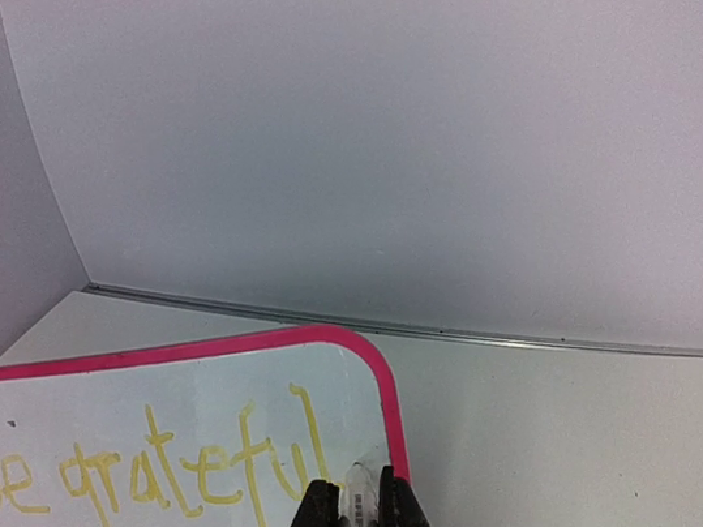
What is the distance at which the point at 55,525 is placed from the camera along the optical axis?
150 mm

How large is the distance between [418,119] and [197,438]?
1.200ft

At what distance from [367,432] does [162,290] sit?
672 millimetres

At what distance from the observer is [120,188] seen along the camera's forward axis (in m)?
0.635

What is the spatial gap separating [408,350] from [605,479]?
0.845 ft

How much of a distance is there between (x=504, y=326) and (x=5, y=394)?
499mm

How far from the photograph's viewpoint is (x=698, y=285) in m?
0.393

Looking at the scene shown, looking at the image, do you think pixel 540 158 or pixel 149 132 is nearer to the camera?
pixel 540 158

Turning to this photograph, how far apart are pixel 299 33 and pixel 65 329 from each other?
1.940 ft

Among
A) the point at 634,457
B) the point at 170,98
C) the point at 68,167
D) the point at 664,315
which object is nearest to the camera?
the point at 634,457

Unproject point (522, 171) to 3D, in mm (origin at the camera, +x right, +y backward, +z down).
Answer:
(167, -415, -91)

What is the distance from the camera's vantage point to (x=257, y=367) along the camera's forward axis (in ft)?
0.486

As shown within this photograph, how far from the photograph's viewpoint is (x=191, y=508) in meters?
0.152

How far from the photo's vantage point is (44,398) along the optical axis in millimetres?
147

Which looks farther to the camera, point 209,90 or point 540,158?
point 209,90

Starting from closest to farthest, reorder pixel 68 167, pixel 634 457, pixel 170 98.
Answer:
pixel 634 457 → pixel 170 98 → pixel 68 167

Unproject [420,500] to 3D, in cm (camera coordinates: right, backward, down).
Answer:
(5.8, -33.8, 19.7)

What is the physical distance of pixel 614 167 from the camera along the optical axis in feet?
1.231

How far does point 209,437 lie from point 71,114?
26.13 inches

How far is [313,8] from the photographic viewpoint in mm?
399

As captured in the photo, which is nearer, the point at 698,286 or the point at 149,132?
the point at 698,286

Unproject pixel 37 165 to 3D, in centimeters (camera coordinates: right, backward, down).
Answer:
(-57.7, -67.9, -18.4)

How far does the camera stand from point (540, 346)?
0.475 metres
